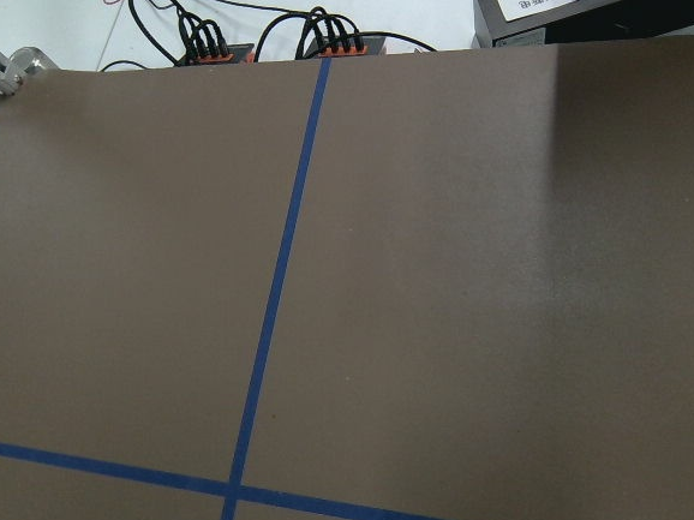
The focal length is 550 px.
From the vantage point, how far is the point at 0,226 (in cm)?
55.2

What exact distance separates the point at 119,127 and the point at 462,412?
43.0cm

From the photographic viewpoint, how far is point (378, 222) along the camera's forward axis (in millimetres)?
455

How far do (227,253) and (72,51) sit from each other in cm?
51.3

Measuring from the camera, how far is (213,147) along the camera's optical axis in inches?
20.63

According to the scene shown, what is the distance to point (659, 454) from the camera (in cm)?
34.9

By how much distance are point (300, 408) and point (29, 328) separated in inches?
10.60

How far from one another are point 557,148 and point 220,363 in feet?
1.047

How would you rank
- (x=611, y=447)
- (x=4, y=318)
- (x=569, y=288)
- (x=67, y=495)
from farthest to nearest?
(x=4, y=318) > (x=67, y=495) > (x=569, y=288) > (x=611, y=447)

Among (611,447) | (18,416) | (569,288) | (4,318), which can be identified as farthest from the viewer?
(4,318)

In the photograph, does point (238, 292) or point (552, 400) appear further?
point (238, 292)

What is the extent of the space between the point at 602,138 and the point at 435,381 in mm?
231

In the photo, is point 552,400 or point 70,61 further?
point 70,61

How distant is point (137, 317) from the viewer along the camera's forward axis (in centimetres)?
47.7

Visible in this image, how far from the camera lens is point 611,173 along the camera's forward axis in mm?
421

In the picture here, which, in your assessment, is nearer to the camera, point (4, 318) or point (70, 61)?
point (4, 318)

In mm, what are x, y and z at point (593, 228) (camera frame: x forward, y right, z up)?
(410, 184, 23)

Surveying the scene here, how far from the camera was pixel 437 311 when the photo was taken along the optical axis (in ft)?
1.365

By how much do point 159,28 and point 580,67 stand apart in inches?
22.43

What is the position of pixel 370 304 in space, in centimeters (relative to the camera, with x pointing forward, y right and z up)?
(43.1, 1.8, -3.5)

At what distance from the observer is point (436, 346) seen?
0.407 metres

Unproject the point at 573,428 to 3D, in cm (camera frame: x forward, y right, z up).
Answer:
(36.6, 15.0, -11.2)

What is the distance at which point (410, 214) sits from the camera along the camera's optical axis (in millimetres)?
451
